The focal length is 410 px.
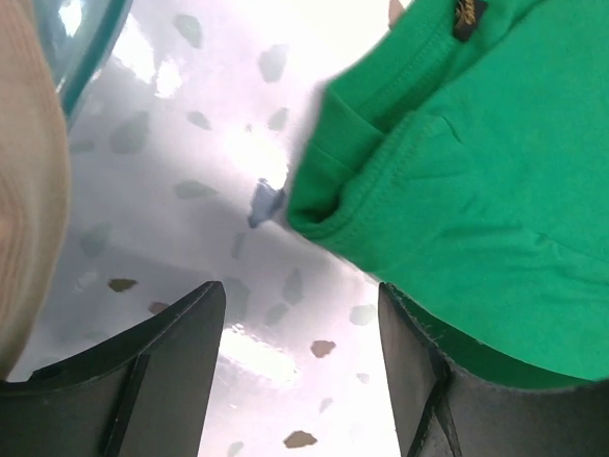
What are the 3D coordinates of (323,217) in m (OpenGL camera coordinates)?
(0.007, 0.004, -0.151)

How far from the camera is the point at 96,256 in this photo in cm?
14.3

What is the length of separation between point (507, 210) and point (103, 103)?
0.578 ft

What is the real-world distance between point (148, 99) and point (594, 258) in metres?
0.239

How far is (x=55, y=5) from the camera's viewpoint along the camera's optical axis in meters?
0.126

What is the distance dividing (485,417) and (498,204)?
15.3cm

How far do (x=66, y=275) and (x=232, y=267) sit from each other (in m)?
0.056

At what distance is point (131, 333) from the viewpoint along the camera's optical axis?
0.319 feet

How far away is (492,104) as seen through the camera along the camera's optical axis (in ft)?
0.580

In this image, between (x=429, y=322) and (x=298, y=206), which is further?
(x=298, y=206)

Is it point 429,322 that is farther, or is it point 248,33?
point 248,33

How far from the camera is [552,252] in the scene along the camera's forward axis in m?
0.208

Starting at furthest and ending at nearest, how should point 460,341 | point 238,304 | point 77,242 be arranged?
point 238,304, point 77,242, point 460,341

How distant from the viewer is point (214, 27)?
0.141 m

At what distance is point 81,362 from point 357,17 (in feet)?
0.482

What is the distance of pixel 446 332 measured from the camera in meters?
0.097

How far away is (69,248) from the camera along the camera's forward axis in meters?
0.139

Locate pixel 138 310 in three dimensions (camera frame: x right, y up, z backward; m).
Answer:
(-0.060, -0.030, -0.150)

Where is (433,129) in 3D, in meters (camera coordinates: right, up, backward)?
(0.050, 0.038, -0.154)

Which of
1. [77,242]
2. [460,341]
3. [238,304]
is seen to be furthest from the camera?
[238,304]

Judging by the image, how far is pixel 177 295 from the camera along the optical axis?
0.504 feet

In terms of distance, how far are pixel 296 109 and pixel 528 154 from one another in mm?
117
